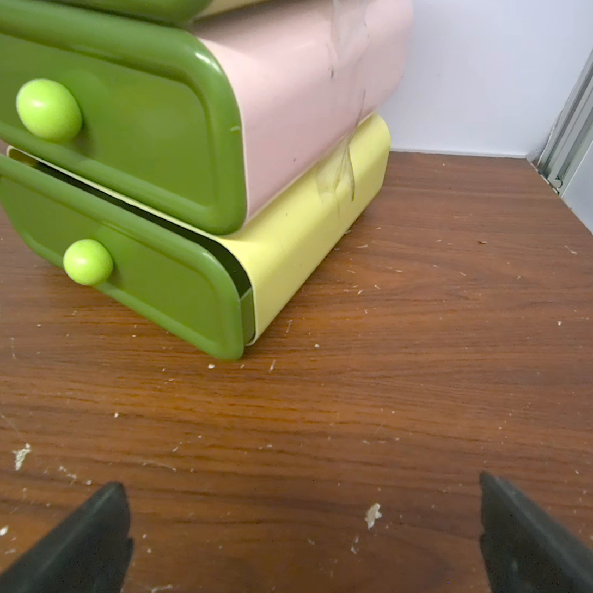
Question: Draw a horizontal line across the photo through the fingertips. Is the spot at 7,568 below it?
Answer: yes

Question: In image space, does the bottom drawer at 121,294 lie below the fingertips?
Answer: no

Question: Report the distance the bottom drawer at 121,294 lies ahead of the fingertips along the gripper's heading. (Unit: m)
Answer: 0.140

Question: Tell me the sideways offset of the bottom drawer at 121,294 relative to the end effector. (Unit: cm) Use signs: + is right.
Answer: -10.7

